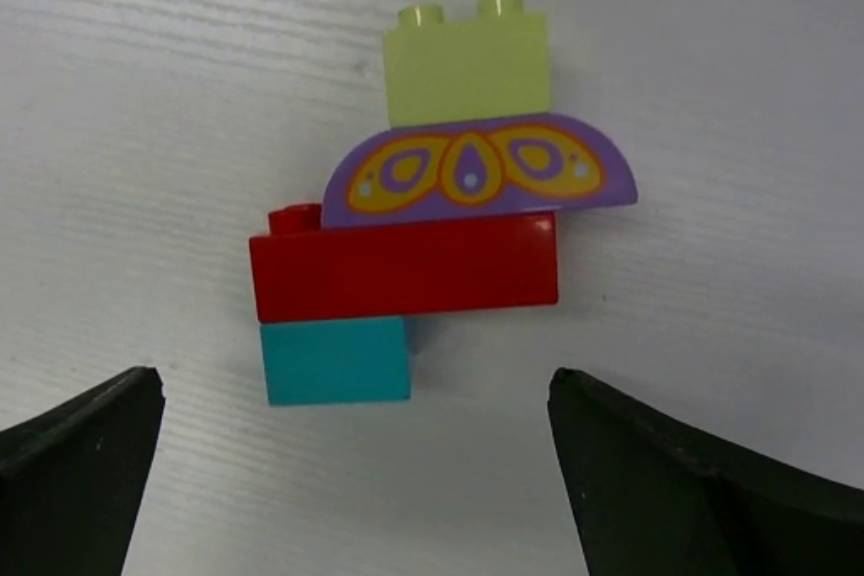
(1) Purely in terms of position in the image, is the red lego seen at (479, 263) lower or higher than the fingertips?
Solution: Higher.
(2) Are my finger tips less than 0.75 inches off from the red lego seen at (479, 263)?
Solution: Nope.
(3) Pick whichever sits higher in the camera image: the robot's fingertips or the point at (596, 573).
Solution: The robot's fingertips.
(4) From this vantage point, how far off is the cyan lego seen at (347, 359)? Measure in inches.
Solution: 5.7
